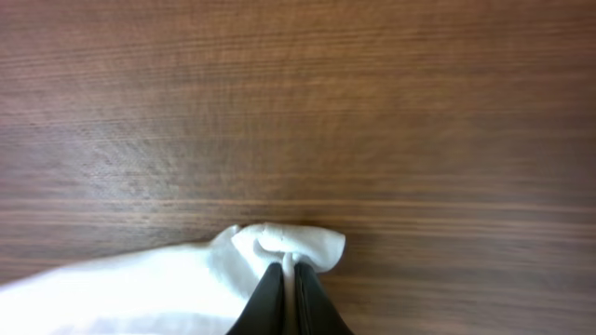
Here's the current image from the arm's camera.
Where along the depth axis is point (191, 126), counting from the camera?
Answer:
115mm
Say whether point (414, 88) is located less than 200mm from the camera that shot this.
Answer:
yes
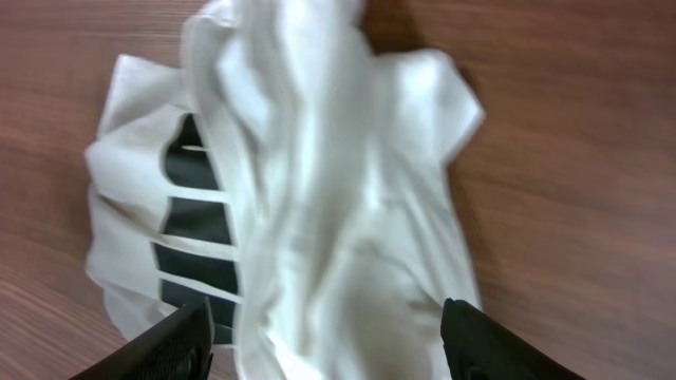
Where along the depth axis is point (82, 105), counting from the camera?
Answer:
274mm
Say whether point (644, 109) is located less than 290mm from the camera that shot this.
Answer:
yes
